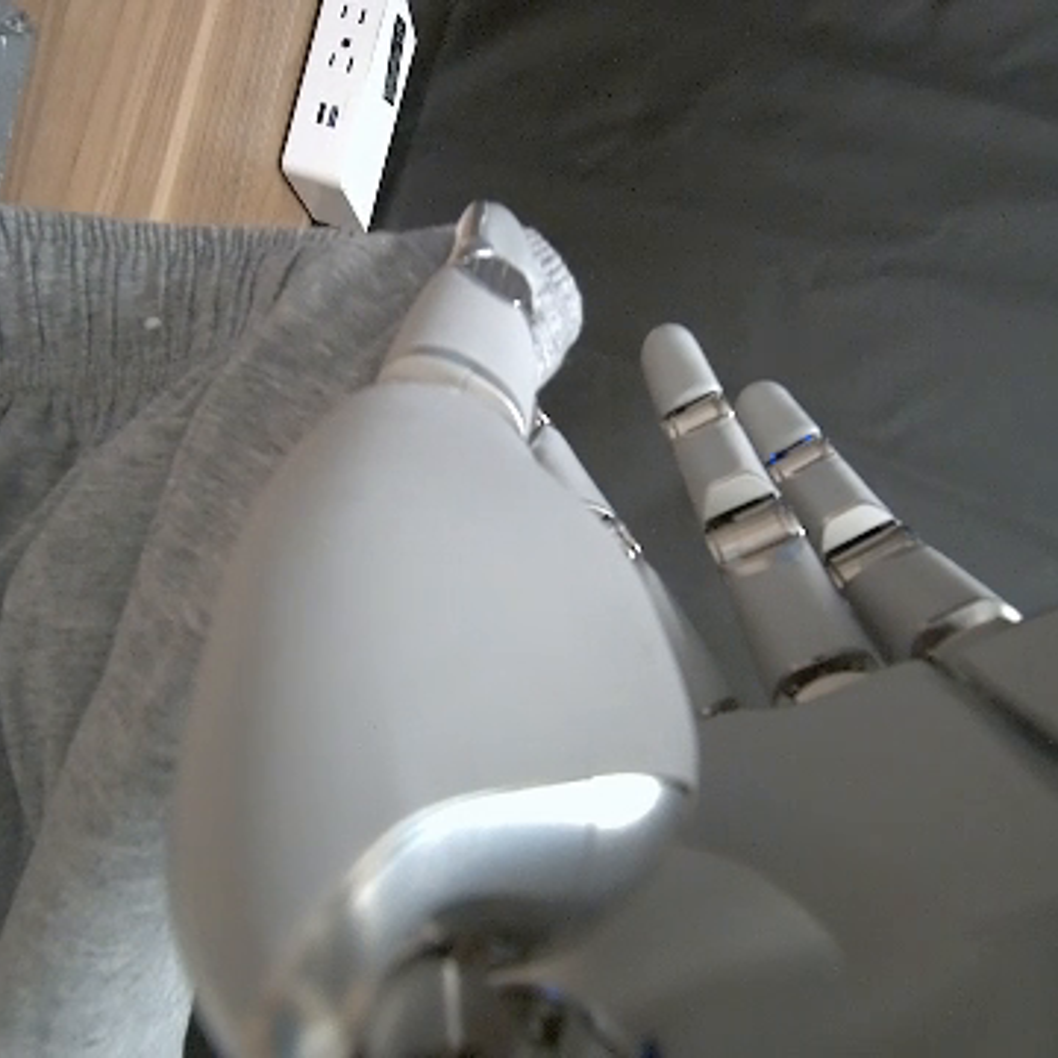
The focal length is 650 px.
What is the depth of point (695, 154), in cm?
46.2
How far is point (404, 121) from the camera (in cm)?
49.0
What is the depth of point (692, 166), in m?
0.46
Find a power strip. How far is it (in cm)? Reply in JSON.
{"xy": [362, 39], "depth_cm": 42.5}
